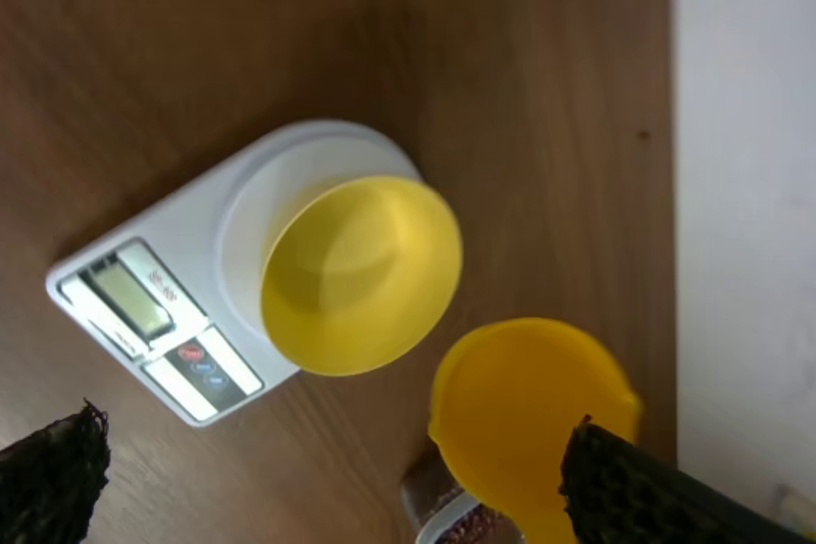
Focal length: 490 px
Q: Sideways adjustment for the pale yellow bowl seen at [361, 272]? No need to be exact. Tell me briefly.
A: From here, 0.01 meters right.
Q: How far must the fingertips go to be at the white scale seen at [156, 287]? No need to be exact. Tell me briefly.
A: About 0.22 meters from the white scale.
Q: remaining TCP advance to the pale yellow bowl seen at [361, 272]? No need to be exact. Tell me briefly.
A: 0.21 meters.
